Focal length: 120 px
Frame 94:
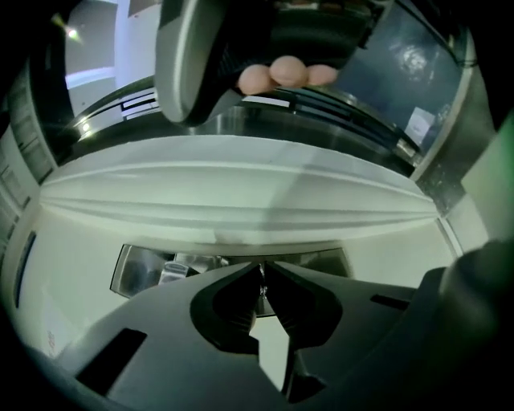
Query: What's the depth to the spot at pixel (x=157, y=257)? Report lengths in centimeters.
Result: 11.1
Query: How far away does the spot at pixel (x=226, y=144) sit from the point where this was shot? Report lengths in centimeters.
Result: 27.7
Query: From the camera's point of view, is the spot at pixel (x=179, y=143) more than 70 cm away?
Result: no
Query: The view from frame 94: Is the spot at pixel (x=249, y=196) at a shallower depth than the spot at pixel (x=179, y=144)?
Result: yes
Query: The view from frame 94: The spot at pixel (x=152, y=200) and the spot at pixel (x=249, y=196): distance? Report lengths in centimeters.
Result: 13.2
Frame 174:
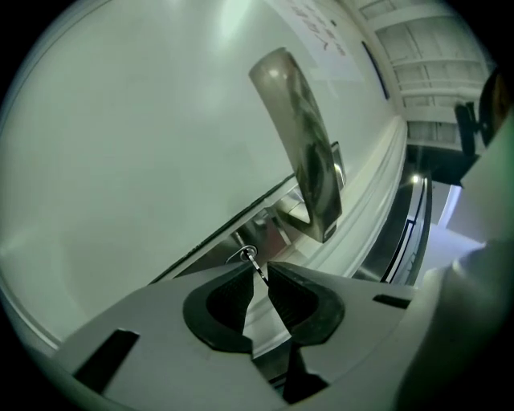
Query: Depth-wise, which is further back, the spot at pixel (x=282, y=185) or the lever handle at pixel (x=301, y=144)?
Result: spot at pixel (x=282, y=185)
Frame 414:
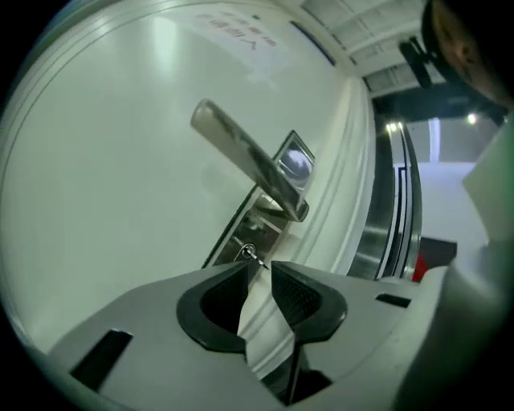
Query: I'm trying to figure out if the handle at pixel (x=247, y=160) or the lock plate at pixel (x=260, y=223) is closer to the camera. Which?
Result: handle
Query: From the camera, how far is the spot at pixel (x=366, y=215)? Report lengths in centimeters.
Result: 33.4
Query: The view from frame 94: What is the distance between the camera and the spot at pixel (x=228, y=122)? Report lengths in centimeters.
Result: 30.5
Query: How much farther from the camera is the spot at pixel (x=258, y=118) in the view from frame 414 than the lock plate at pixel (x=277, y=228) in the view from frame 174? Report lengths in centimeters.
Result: 2.3
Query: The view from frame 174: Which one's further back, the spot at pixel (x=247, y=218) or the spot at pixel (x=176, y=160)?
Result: spot at pixel (x=247, y=218)
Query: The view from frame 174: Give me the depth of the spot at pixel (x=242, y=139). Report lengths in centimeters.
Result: 9.8
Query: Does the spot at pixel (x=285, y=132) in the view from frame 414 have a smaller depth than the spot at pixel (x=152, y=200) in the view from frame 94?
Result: no
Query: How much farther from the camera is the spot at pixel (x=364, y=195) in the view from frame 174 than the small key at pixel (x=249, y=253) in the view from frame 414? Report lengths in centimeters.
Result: 2.8
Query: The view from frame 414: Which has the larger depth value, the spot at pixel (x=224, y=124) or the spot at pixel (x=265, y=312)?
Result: spot at pixel (x=265, y=312)
